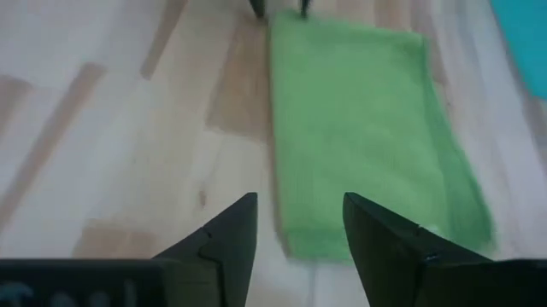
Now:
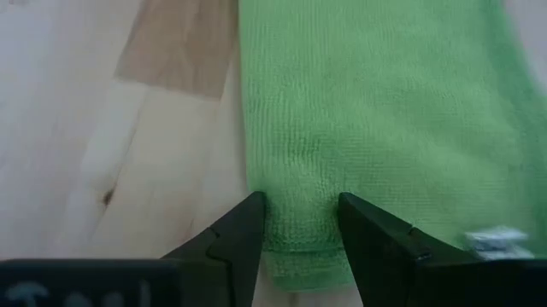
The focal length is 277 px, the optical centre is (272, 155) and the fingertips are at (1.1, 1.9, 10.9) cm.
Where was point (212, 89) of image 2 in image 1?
[259, 135]
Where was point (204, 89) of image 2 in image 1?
[256, 135]
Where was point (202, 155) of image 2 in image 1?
[254, 177]
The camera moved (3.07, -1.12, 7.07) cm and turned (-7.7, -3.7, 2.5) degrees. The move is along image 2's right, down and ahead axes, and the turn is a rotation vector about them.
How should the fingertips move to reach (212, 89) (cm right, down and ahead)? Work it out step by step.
Match in image 1: (259, 135)
Lens distortion: small
Without the rotation = (259, 135) rotated by (7.7, 3.7, -2.5) degrees = (275, 97)
Parallax in x = 275 - 212 = 63 px
Pixels from centre = 275 - 272 = 3 px
Depth = (focal length * move right - pixels from centre * move ahead) / parallax = (277 * 3.07 - 3 * 7.07) / 63 = (850.39 - 21.21) / 63 = 829.18 / 63 = 13.2 cm
Right of the camera = (x - centre x) * depth / focal length = (212 - 272) * 13.2 / 277 = -2.9 cm
Down from the camera = (y - centre y) * depth / focal length = (89 - 155) * 13.2 / 277 = -3.1 cm
From the fingertips = (right, down, depth) - fingertips = (-2.9, -3.1, 13.2) - (1.1, 1.9, 10.9) = (-4.0, -5.0, 2.3) cm
Between the fingers? no
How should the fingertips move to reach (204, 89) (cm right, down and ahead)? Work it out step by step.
Match in image 1: (256, 135)
Lens distortion: small
Without the rotation = (256, 135) rotated by (7.7, 3.7, -2.5) degrees = (272, 97)
Parallax in x = 272 - 204 = 68 px
Pixels from centre = 272 - 272 = 0 px
Depth = (focal length * move right - pixels from centre * move ahead) / parallax = (277 * 3.07 - 0 * 7.07) / 68 = (850.39 - 0) / 68 = 850.39 / 68 = 12.5 cm
Right of the camera = (x - centre x) * depth / focal length = (204 - 272) * 12.5 / 277 = -3.1 cm
Down from the camera = (y - centre y) * depth / focal length = (89 - 155) * 12.5 / 277 = -3.0 cm
From the fingertips = (right, down, depth) - fingertips = (-3.1, -3.0, 12.5) - (1.1, 1.9, 10.9) = (-4.2, -4.9, 1.6) cm
Between the fingers? no
